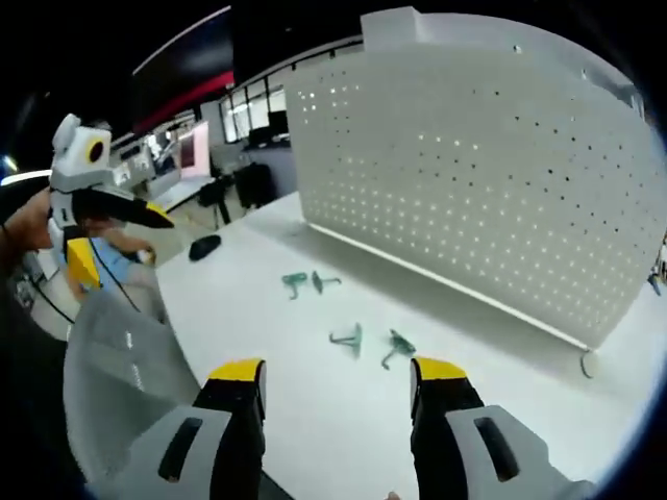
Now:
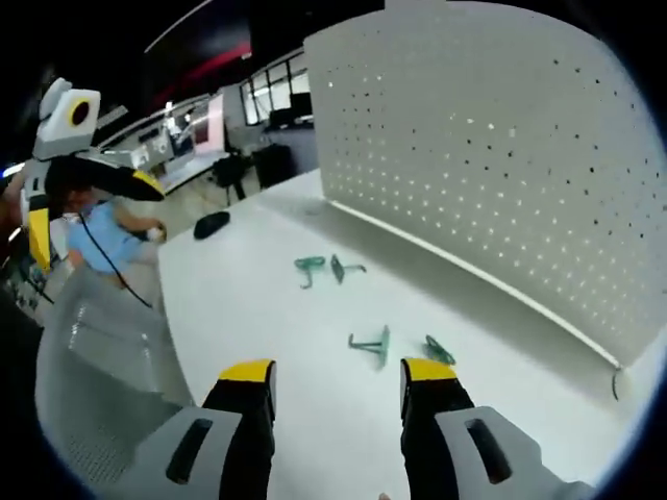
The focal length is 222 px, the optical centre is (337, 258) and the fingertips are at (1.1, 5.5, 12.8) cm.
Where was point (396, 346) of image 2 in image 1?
[369, 341]
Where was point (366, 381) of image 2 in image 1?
[346, 376]
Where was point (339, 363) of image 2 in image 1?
[321, 360]
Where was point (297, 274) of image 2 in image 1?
[283, 288]
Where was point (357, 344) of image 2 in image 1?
[337, 339]
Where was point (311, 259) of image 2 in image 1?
[295, 275]
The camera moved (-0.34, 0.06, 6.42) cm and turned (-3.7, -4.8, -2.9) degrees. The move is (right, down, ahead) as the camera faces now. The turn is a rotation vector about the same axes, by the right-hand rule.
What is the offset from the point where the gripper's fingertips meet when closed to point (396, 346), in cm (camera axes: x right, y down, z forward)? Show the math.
Match in image 1: (369, 341)
Lens distortion: too large to triangulate
Estimated depth ≈ 21.5 cm
Right of the camera ≈ 6.2 cm
Down from the camera ≈ 9.4 cm
From the fingertips = (right, down, depth) − fingertips = (6.2, 9.4, 21.5) − (1.1, 5.5, 12.8) = (5.1, 3.9, 8.7) cm
Would the fingertips close on that exact spot? no
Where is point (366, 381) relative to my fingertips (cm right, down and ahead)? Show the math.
Match in image 1: (346, 376)
Lens distortion: too large to triangulate
Estimated depth ≈ 18.9 cm
Right of the camera ≈ 2.8 cm
Down from the camera ≈ 12.0 cm
From the fingertips = (right, down, depth) − fingertips = (2.8, 12.0, 18.9) − (1.1, 5.5, 12.8) = (1.7, 6.5, 6.1) cm
Would the fingertips close on that exact spot? no
